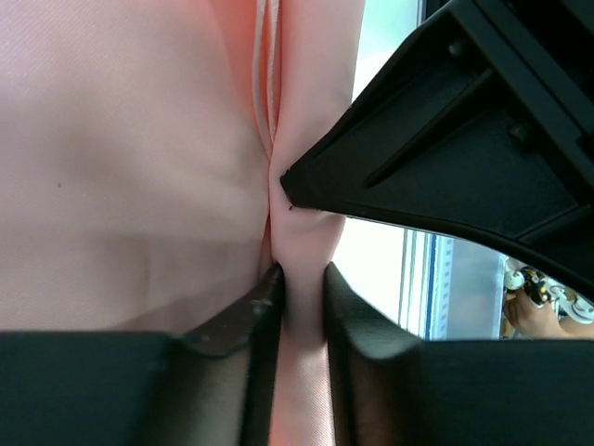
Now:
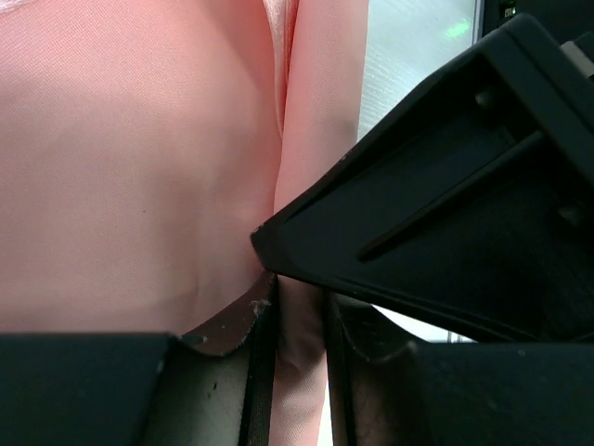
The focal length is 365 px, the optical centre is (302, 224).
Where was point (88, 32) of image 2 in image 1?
out of view
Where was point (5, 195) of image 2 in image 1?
out of view
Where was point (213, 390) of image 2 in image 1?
on the gripper
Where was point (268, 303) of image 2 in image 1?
on the gripper
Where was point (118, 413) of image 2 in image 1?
on the gripper
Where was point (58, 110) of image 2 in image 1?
out of view
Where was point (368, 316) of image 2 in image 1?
on the gripper
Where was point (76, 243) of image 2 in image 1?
out of view
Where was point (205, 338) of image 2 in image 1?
on the gripper
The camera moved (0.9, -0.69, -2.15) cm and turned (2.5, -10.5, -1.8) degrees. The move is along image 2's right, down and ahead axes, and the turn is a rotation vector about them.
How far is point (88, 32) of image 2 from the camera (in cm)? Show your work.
Match in image 1: out of view, so can't triangulate
Depth by eye ≈ 9.9 cm
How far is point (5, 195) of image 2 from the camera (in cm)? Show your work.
Match in image 1: out of view, so can't triangulate
Depth by eye ≈ 8.9 cm
